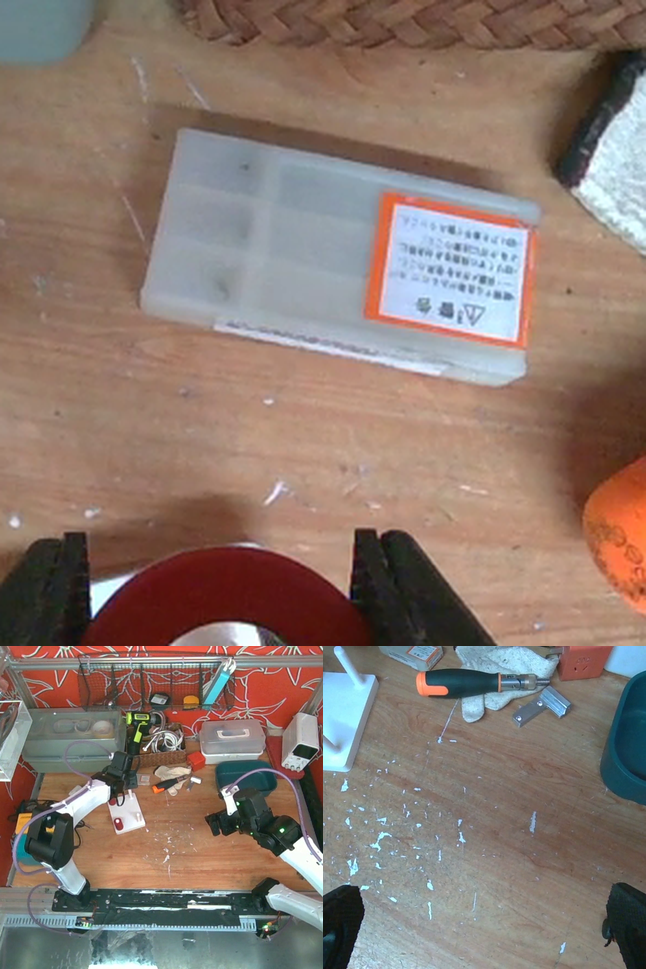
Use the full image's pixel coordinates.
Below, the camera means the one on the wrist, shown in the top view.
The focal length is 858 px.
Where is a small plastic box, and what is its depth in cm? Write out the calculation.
Pixel: (345, 257)
Endpoints: (158, 220), (530, 297)
Span in pixels = sqrt((530 - 158)^2 + (297 - 220)^2) = 380 px
Physical span: about 9.6 cm
Distance from the camera = focal length * physical span / span in pixels = 858 * 9.6 / 380 = 21.7 cm
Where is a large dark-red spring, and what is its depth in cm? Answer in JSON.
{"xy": [228, 585], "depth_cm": 9.0}
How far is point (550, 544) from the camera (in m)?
0.22
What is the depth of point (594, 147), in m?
0.24
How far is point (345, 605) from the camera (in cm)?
8.9
